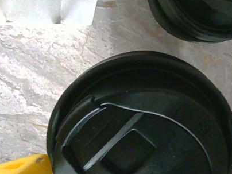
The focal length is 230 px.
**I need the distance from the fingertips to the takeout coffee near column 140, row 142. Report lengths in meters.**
around 0.013 meters

